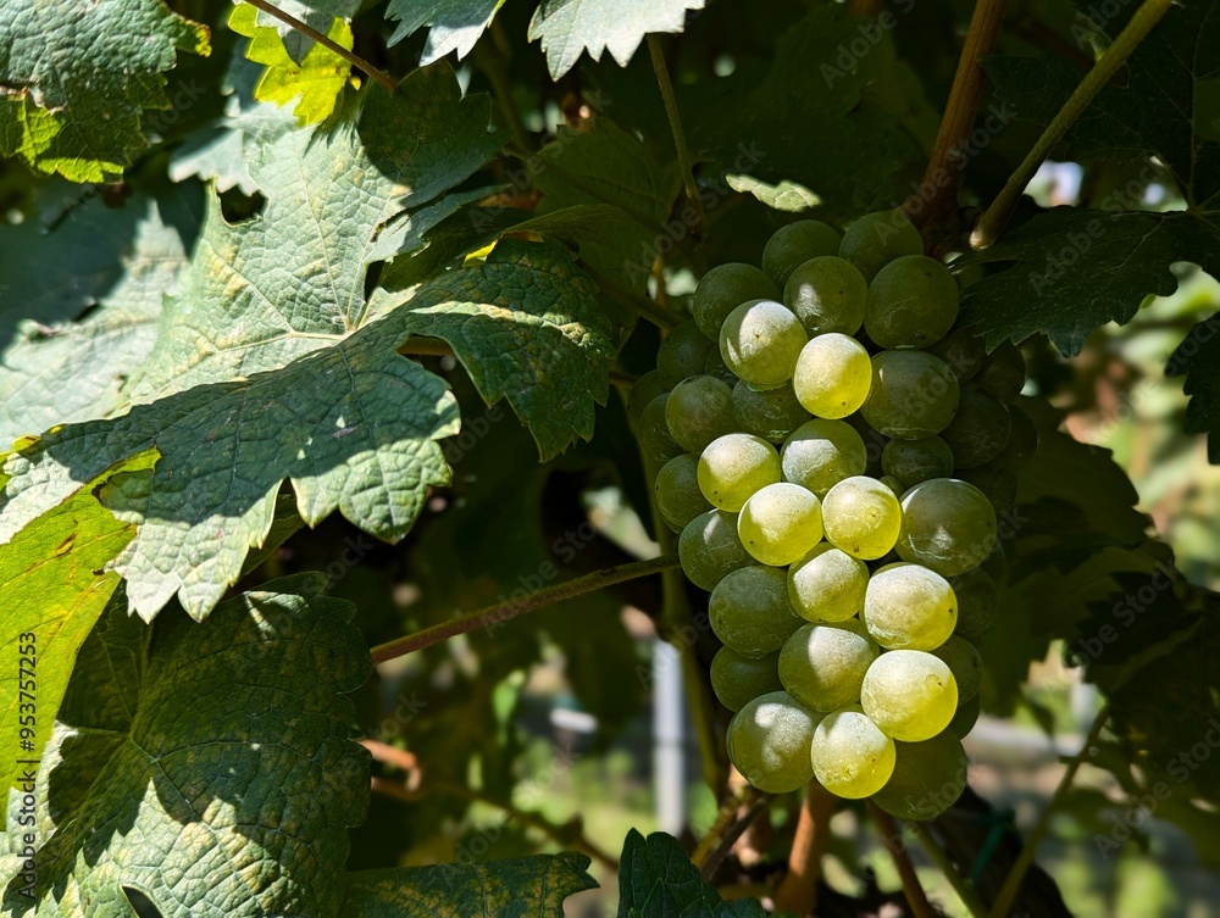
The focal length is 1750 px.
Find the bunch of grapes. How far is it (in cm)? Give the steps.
Pixel: (838, 505)
Edge pixels: (814, 222), (877, 802)
Size in pixels = √((877 - 814)² + (802 - 222)²) = 583 px
Actual size ≈ 9.9 cm
Depth = focal length · actual size / size in pixels = 1750 · 9.9 / 583 = 29.7 cm
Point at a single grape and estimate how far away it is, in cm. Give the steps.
Pixel: (909, 695)
Edge pixels: (865, 674), (952, 715)
Size in pixels = √((952 - 865)² + (715 - 674)²) = 96 px
Actual size ≈ 1.5 cm
Depth = focal length · actual size / size in pixels = 1750 · 1.5 / 96 = 27.3 cm
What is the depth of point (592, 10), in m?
0.309
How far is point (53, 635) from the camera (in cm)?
31.6
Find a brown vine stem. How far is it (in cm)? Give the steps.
Pixel: (521, 606)
Edge pixels: (372, 655), (677, 557)
Size in pixels = √((677 - 372)² + (655 - 557)²) = 320 px
Actual size ≈ 6.1 cm
Depth = focal length · actual size / size in pixels = 1750 · 6.1 / 320 = 33.4 cm
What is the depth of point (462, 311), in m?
0.305
